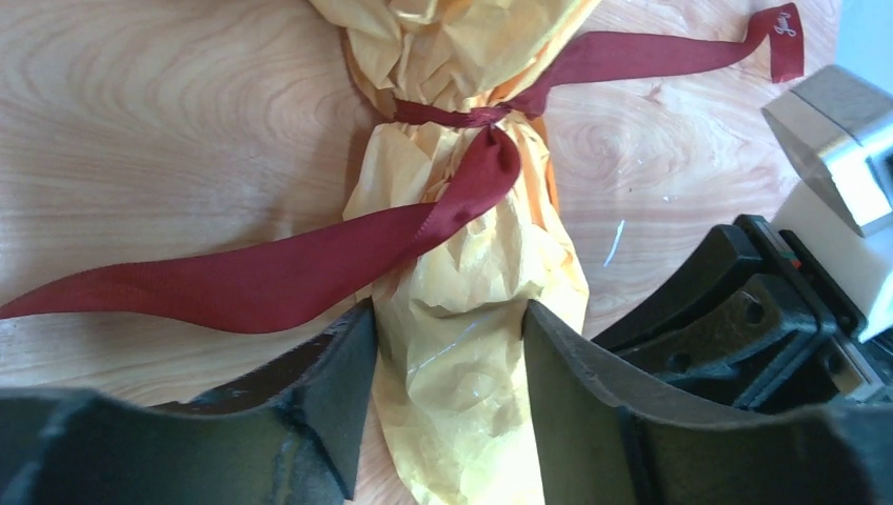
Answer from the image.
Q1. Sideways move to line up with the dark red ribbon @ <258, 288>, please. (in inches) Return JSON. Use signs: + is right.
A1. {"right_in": -2.0}

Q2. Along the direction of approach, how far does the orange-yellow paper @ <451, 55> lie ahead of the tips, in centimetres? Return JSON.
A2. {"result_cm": 4.3}

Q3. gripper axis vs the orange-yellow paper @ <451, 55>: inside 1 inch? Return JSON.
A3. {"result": false}

